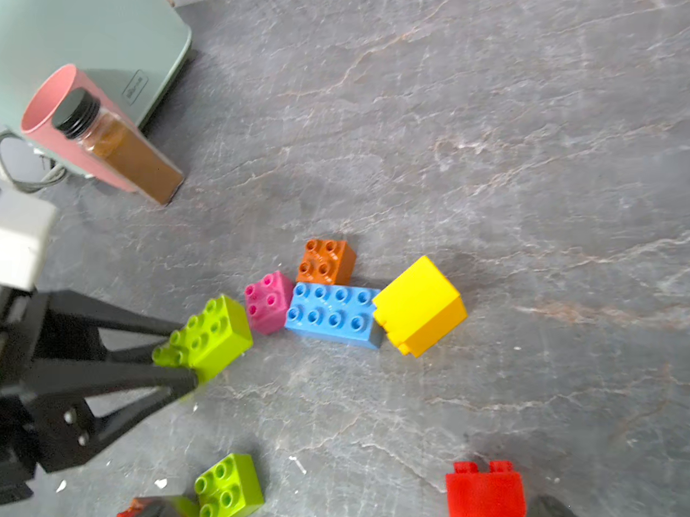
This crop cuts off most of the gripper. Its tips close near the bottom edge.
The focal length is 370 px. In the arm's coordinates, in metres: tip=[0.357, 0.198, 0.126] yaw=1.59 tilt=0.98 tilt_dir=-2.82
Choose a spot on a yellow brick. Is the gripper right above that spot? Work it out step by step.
Yellow brick: at (419, 305)
Spot straight below the gripper: (442, 508)
Error right in the image ~ 0.003 m
Error up in the image ~ 0.093 m
Image right, in the arm's axes = (cos(yaw), sin(yaw)) = (cos(1.59), sin(1.59)) = (-0.019, 1.000)
Image up, in the arm's axes = (-sin(yaw), cos(yaw)) = (-1.000, -0.019)
Move = error right * image right + error up * image up = 0.003 * (-0.019, 1.000) + 0.093 * (-1.000, -0.019) = (-0.093, 0.001) m
New position = tip + move = (0.357, 0.198) + (-0.093, 0.001) = (0.264, 0.199) m
Distance to move = sqrt((-0.093)**2 + 0.001**2) = 0.093 m
Lined up (within 0.02 m)? 0.093 >= 0.02, so no
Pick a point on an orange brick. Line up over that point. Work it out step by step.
Orange brick: at (327, 263)
Spot straight below the gripper: (442, 508)
Error right in the image ~ -0.057 m
Error up in the image ~ 0.135 m
Image right, in the arm's axes = (cos(yaw), sin(yaw)) = (cos(1.59), sin(1.59)) = (-0.019, 1.000)
Image up, in the arm's axes = (-sin(yaw), cos(yaw)) = (-1.000, -0.019)
Move = error right * image right + error up * image up = -0.057 * (-0.019, 1.000) + 0.135 * (-1.000, -0.019) = (-0.134, -0.060) m
New position = tip + move = (0.357, 0.198) + (-0.134, -0.060) = (0.223, 0.138) m
Distance to move = sqrt((-0.134)**2 + (-0.060)**2) = 0.147 m
Lined up to begin with (within 0.02 m)? 0.147 >= 0.02, so no
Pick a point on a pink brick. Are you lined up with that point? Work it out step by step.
Pink brick: at (269, 293)
Spot straight below the gripper: (442, 508)
Error right in the image ~ -0.108 m
Error up in the image ~ 0.127 m
Image right, in the arm's axes = (cos(yaw), sin(yaw)) = (cos(1.59), sin(1.59)) = (-0.019, 1.000)
Image up, in the arm's axes = (-sin(yaw), cos(yaw)) = (-1.000, -0.019)
Move = error right * image right + error up * image up = -0.108 * (-0.019, 1.000) + 0.127 * (-1.000, -0.019) = (-0.125, -0.110) m
New position = tip + move = (0.357, 0.198) + (-0.125, -0.110) = (0.232, 0.088) m
Distance to move = sqrt((-0.125)**2 + (-0.110)**2) = 0.167 m
Lined up (within 0.02 m)? 0.167 >= 0.02, so no
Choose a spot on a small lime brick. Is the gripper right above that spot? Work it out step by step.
Small lime brick: at (229, 484)
Spot straight below the gripper: (442, 508)
Error right in the image ~ -0.125 m
Error up in the image ~ 0.009 m
Image right, in the arm's axes = (cos(yaw), sin(yaw)) = (cos(1.59), sin(1.59)) = (-0.019, 1.000)
Image up, in the arm's axes = (-sin(yaw), cos(yaw)) = (-1.000, -0.019)
Move = error right * image right + error up * image up = -0.125 * (-0.019, 1.000) + 0.009 * (-1.000, -0.019) = (-0.007, -0.125) m
New position = tip + move = (0.357, 0.198) + (-0.007, -0.125) = (0.350, 0.073) m
Distance to move = sqrt((-0.007)**2 + (-0.125)**2) = 0.125 m
Lined up (within 0.02 m)? 0.125 >= 0.02, so no
